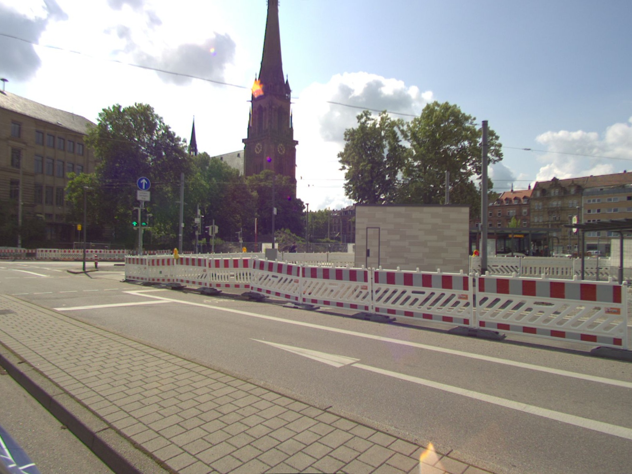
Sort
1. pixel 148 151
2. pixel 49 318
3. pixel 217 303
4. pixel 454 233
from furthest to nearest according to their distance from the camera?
1. pixel 148 151
2. pixel 454 233
3. pixel 217 303
4. pixel 49 318

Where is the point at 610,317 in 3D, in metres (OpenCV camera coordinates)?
(7.42, 1.96, 10.09)

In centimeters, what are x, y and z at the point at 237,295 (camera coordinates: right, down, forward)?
(-259, 190, 1307)

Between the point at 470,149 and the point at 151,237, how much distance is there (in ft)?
193

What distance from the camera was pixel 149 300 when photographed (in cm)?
1082

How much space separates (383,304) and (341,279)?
10.3 feet

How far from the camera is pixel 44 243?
47.5m

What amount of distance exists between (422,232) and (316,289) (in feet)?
15.8

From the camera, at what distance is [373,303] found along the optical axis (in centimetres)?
1173

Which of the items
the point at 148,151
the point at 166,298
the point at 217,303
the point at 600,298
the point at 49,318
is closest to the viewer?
the point at 600,298

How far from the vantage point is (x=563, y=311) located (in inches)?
436

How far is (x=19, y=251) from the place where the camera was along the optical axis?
4214 centimetres

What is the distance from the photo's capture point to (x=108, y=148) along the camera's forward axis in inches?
1950

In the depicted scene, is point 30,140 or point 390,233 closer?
point 390,233

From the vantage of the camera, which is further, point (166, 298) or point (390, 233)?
point (390, 233)

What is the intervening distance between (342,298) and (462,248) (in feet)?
13.8

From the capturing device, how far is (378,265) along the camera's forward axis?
514 inches

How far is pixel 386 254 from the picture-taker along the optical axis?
13044 mm

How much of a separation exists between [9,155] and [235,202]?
104 ft

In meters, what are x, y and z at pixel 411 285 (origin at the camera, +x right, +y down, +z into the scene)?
(1.90, 0.94, 7.87)

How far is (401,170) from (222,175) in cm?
2784

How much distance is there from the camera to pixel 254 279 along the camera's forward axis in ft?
58.4

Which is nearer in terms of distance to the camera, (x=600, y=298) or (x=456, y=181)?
(x=600, y=298)
